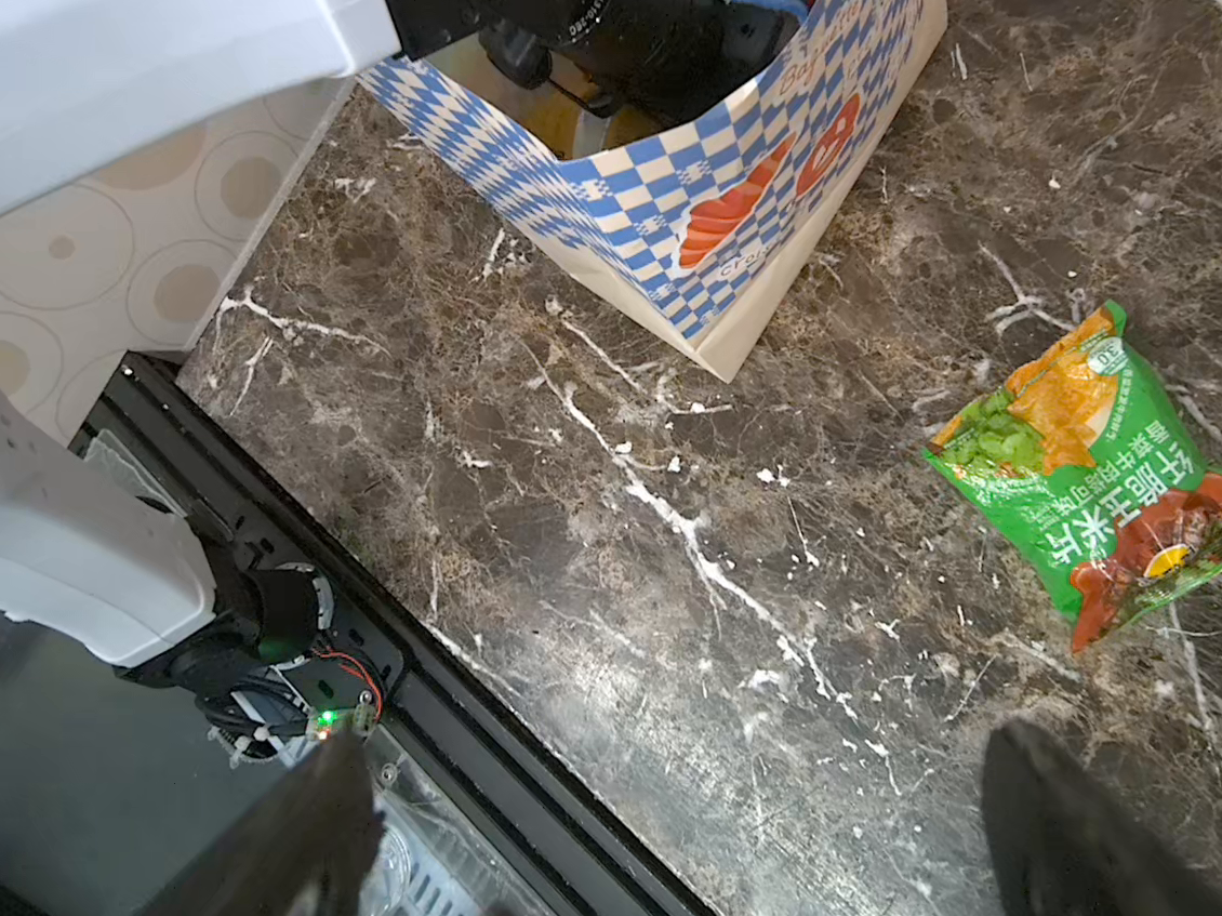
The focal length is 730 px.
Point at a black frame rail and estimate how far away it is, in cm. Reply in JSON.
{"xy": [600, 879], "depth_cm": 44.9}
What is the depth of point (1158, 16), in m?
0.466
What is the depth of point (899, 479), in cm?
44.8
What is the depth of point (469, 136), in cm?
30.2
